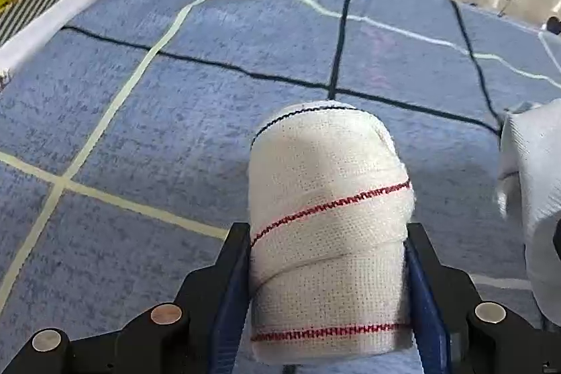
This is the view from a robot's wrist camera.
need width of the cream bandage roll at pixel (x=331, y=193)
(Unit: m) 0.041 meters.
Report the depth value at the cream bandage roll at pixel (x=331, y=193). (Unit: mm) 103 millimeters.
